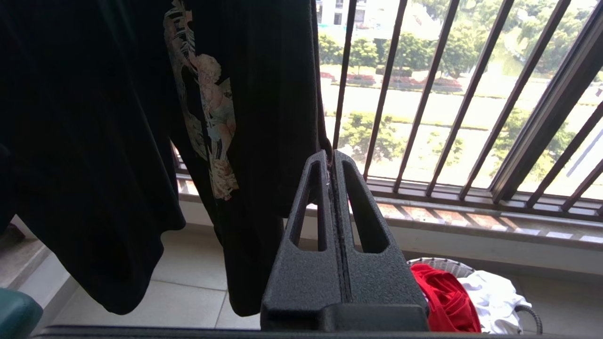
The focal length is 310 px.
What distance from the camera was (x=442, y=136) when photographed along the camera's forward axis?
3.449 ft

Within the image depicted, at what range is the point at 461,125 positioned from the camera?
1.016 meters

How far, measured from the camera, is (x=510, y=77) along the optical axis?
2.935ft

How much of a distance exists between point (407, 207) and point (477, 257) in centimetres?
37.3

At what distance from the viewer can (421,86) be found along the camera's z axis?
0.939 m

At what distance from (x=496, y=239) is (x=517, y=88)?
566 mm

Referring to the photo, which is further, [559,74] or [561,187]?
[561,187]

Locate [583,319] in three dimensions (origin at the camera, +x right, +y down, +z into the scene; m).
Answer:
(1.063, 0.562, 1.153)

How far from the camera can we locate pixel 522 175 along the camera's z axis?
107.9 cm

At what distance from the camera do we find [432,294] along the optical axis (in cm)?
76.9

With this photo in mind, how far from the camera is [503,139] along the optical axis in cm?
103.5

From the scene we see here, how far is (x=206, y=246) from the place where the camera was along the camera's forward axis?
4.387ft

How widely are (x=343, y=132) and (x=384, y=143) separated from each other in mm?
155

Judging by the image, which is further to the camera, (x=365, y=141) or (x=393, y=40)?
(x=365, y=141)

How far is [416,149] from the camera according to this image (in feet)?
3.603

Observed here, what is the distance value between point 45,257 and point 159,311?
16.68 inches

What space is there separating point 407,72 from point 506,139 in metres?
0.439

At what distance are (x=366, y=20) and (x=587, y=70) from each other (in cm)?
61.9

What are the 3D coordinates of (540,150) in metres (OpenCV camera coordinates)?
(0.788, -0.071, 1.007)

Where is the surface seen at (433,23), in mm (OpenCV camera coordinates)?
(350, -396, 815)

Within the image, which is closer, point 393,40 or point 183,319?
point 393,40
